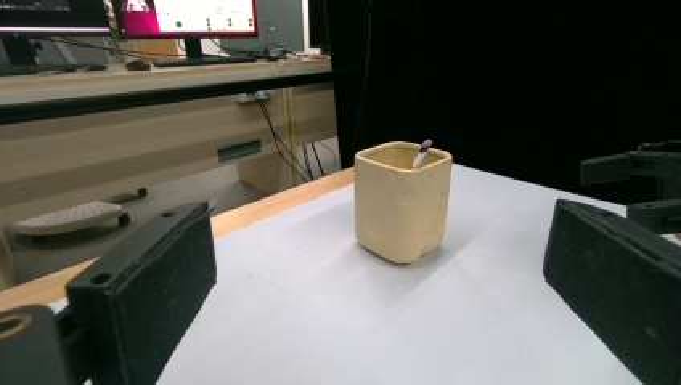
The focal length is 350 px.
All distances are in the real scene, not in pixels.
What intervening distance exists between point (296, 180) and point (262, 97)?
492mm

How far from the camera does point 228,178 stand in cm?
230.8

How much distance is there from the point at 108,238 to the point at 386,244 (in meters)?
1.714

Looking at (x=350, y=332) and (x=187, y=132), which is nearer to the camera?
(x=350, y=332)

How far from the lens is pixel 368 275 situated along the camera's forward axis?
0.355m

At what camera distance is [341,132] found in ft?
5.141

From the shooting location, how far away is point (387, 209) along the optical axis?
0.342 metres

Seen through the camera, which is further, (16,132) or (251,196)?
(251,196)

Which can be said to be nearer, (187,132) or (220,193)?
(187,132)

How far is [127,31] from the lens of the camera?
1.457 meters

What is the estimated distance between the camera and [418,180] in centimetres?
32.4

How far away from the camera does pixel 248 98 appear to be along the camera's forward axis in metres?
1.504

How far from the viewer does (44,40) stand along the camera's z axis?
1578 mm

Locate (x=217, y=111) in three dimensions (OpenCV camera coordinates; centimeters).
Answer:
(-51.7, -34.1, 145.6)

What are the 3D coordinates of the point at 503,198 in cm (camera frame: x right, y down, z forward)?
(23.9, 0.8, 51.2)

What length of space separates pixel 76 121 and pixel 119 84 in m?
0.185

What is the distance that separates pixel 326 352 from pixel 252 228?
219mm
